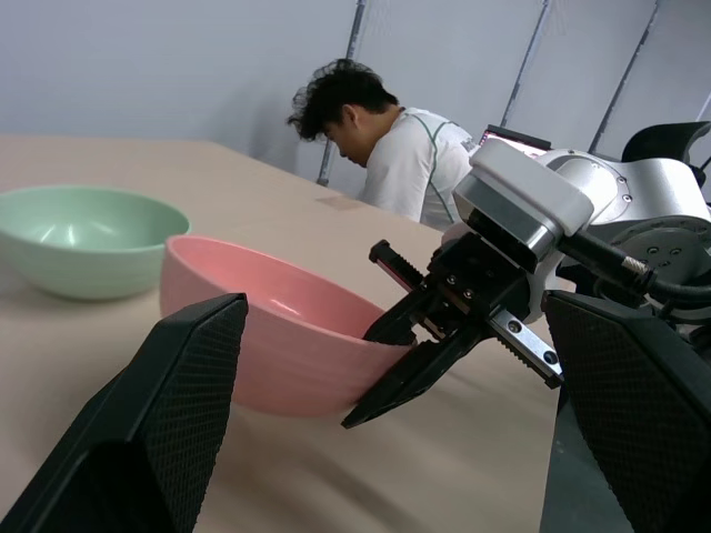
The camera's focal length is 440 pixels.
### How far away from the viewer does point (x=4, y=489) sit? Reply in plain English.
I'd say 18.4 cm.

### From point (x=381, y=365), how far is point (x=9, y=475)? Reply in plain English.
It comes to 16.9 cm.

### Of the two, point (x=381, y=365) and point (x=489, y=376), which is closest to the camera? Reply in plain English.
Point (x=381, y=365) is closer to the camera.

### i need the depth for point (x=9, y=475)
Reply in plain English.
Depth: 18.9 cm.

